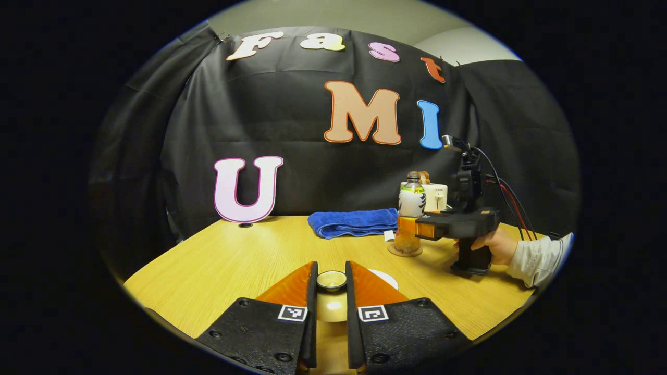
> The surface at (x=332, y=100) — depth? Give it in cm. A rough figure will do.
64 cm
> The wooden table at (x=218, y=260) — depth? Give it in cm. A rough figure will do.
29 cm
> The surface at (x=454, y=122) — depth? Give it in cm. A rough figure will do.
72 cm
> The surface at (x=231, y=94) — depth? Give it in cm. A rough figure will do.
56 cm
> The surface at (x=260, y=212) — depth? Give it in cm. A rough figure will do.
62 cm
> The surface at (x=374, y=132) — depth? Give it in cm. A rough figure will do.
69 cm
